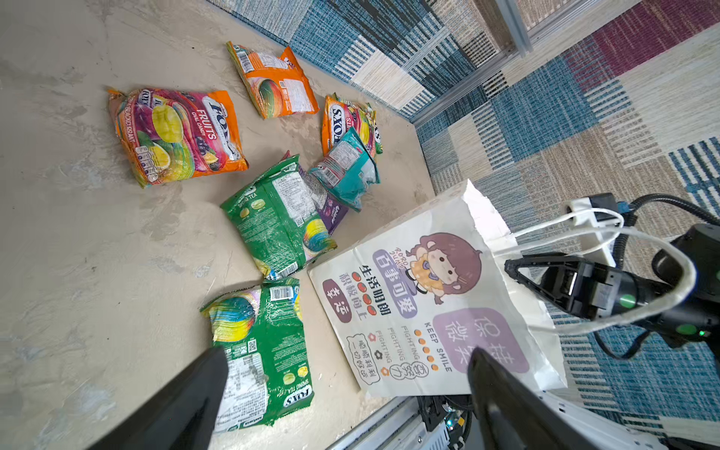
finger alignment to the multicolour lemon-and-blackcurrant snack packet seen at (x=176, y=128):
Left: 209mm; up: 39mm
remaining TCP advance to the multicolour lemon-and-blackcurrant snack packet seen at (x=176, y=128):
272mm
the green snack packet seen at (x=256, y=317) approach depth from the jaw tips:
174mm
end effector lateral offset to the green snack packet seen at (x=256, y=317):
Left: 111mm
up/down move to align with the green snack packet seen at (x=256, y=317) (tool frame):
Down: 164mm
